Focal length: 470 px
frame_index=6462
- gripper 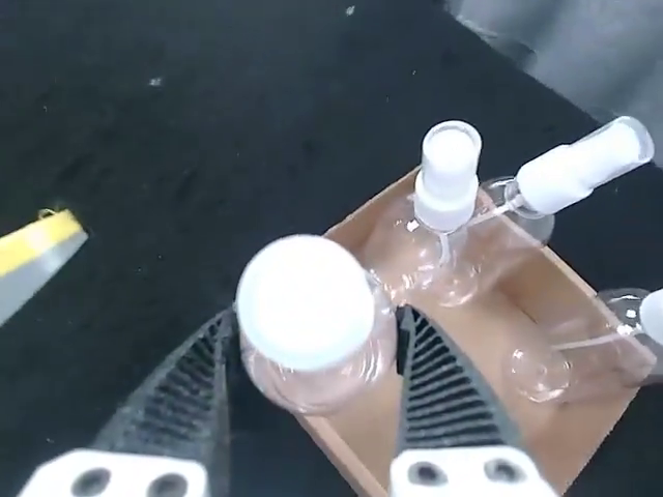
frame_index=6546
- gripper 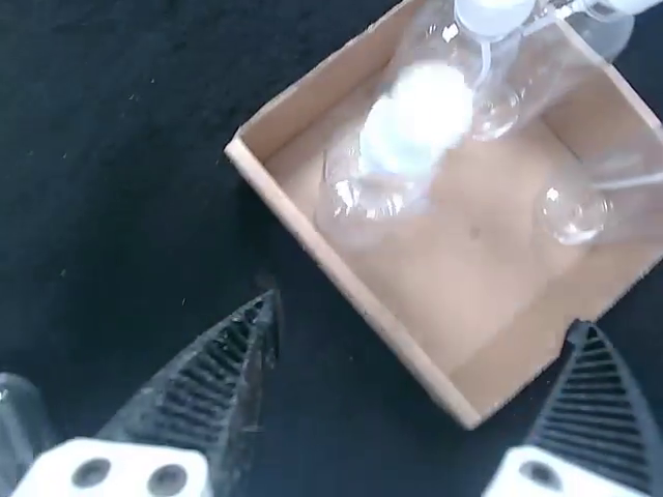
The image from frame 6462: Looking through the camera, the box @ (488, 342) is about 0.269 meters away.
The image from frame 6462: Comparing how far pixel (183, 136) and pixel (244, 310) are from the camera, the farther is pixel (183, 136).
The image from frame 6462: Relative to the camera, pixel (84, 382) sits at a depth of 0.243 meters.
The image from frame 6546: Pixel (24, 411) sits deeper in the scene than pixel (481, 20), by 0.068 meters.
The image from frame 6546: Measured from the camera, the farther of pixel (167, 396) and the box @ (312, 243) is the box @ (312, 243).
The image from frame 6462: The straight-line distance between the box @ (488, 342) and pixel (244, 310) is 0.200 meters.
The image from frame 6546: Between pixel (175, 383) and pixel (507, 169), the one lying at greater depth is pixel (507, 169).
